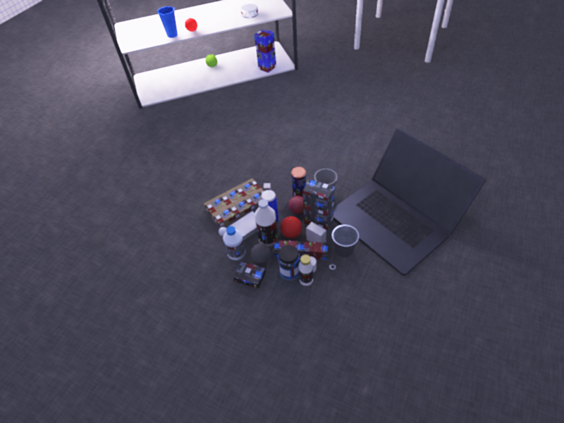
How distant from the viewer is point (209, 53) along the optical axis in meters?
2.341

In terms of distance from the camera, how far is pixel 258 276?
1366 millimetres

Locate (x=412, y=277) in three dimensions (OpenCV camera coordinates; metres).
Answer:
(0.421, 0.212, 1.359)

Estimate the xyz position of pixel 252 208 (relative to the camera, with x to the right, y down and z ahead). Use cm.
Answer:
(-11.0, -1.2, 155.4)

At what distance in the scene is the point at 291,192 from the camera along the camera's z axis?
1.631 meters

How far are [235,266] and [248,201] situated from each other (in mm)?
261

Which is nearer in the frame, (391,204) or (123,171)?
(391,204)

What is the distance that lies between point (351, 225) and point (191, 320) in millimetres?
630

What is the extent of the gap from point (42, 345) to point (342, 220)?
1.044 m

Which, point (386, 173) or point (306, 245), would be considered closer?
point (306, 245)

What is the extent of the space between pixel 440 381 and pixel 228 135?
4.174 ft

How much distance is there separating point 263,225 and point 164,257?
37.7 cm

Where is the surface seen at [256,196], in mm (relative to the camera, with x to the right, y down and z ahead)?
(-93, -57, 1575)

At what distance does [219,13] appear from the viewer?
2.023 metres

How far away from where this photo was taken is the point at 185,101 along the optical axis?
206.3cm

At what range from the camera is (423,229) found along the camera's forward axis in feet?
4.796

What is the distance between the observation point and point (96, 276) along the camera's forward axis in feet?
4.712

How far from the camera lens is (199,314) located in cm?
132.2

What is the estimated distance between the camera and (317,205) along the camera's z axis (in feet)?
4.645

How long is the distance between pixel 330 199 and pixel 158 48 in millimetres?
1593

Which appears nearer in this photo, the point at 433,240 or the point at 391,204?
the point at 433,240
